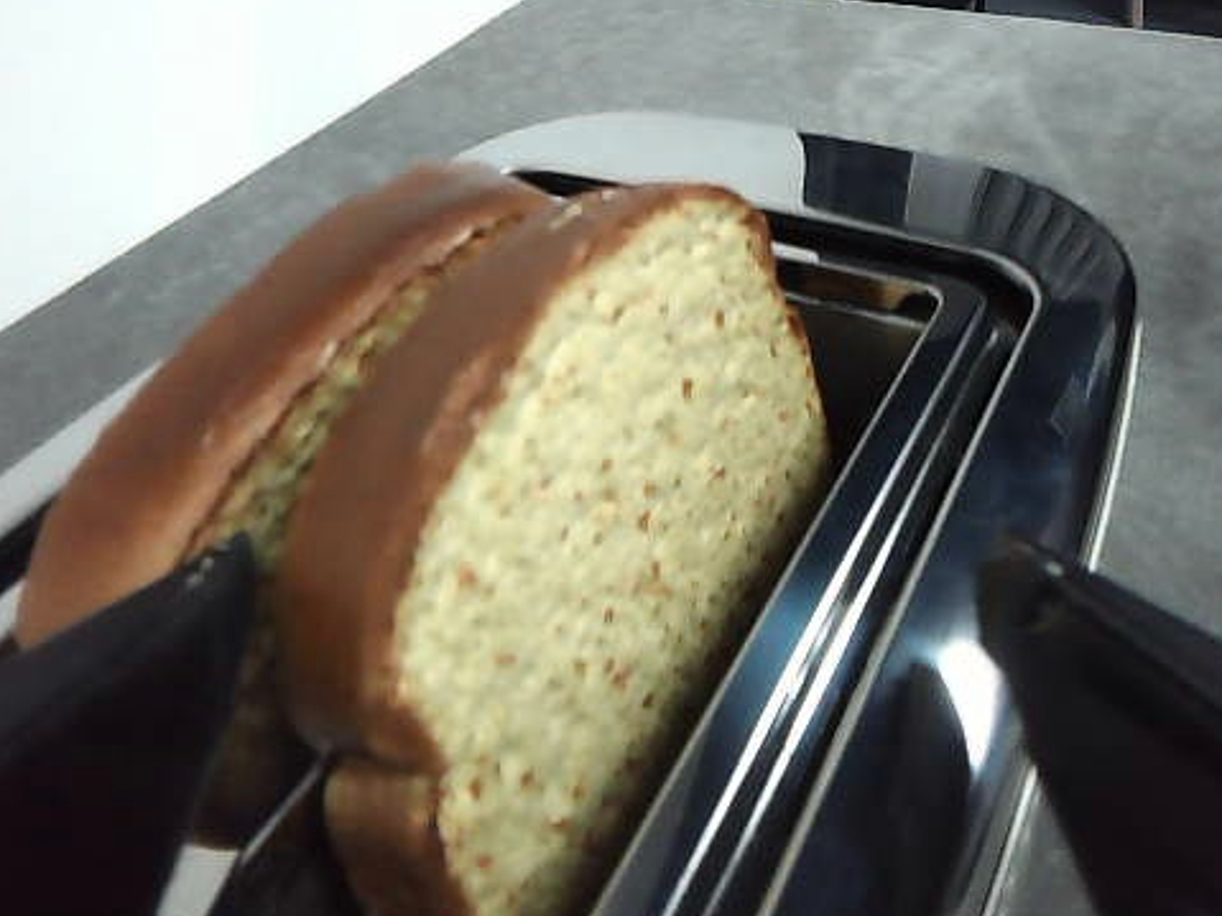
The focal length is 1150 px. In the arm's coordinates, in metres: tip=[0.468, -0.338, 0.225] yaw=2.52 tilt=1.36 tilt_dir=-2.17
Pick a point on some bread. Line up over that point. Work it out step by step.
Bread: at (628, 488)
Going straight down, the gripper lands at: (648, 739)
Gap right in the image ≈ 0.001 m
Gap up in the image ≈ 0.023 m
Image right, in the arm's axes = (cos(yaw), sin(yaw)) = (cos(2.52), sin(2.52)) = (-0.813, 0.582)
Image up, in the arm's axes = (-sin(yaw), cos(yaw)) = (-0.582, -0.813)
Move = gap right · image right + gap up · image up = 0.001 · (-0.813, 0.582) + 0.023 · (-0.582, -0.813) = (-0.014, -0.018) m
New position = tip + move = (0.468, -0.338) + (-0.014, -0.018) = (0.454, -0.356) m
Distance to move = √((-0.014)² + (-0.018)²) = 0.023 m
Lined up before the move (within 0.02 m)? 0.023 ≥ 0.02, so no
